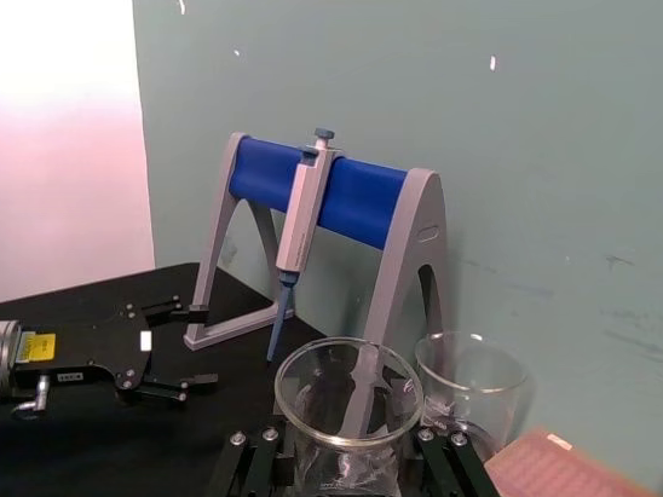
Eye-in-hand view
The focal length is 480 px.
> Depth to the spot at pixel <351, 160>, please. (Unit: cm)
The spot at pixel <351, 160> sits about 44.8 centimetres away.
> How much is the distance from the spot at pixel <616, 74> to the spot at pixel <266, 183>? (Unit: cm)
~33.7 centimetres
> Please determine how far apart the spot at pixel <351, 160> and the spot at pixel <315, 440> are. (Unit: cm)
~34.3 centimetres
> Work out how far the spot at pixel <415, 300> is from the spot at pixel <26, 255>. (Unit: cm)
Somewhere around 86.2 centimetres.
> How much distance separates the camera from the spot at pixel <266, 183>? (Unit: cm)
52.8 centimetres from the camera.
